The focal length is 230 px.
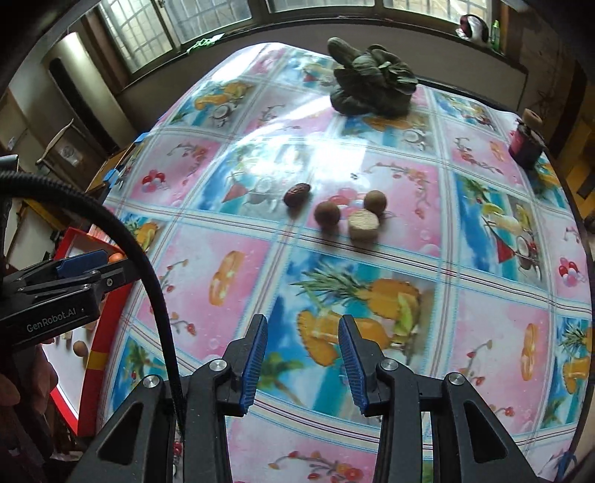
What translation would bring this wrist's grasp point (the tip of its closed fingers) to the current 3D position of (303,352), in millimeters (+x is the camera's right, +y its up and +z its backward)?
(2, -30, -36)

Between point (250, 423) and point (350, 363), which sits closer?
point (350, 363)

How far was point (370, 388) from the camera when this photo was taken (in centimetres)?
6.9

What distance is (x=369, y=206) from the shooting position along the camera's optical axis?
0.192 metres

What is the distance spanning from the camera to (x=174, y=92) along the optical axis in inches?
43.54

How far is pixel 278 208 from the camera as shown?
0.225 metres

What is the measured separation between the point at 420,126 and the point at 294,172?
20.7 centimetres

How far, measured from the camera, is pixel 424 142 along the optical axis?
23.9 cm

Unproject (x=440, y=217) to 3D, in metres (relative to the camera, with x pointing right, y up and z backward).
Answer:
(0.137, 0.046, -0.191)

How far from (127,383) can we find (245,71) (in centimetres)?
52.4

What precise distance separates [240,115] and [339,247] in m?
0.282

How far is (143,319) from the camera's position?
0.201m

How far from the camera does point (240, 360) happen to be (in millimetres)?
81

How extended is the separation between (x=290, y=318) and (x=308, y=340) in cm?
2.3

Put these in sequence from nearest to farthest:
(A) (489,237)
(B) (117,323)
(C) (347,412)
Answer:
(C) (347,412)
(A) (489,237)
(B) (117,323)

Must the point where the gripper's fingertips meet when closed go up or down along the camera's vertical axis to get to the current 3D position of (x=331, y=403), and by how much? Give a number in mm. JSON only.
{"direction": "down", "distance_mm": 66}

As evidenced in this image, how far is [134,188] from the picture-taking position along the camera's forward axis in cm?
28.7

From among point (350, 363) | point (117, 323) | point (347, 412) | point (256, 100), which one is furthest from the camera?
point (256, 100)

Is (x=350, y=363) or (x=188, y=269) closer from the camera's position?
(x=350, y=363)

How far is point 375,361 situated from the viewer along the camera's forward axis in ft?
0.263

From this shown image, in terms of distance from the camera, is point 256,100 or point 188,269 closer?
point 188,269

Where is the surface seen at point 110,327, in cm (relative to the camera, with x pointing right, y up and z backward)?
(-22.0, -7.3, -19.1)

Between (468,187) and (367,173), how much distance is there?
0.403 feet

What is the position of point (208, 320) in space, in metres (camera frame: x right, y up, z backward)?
(-0.081, -0.050, -0.188)

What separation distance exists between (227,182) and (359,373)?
0.256 meters

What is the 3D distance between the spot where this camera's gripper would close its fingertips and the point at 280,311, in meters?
0.055

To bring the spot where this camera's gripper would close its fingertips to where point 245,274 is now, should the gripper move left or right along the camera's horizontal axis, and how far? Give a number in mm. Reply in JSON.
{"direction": "left", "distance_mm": 49}
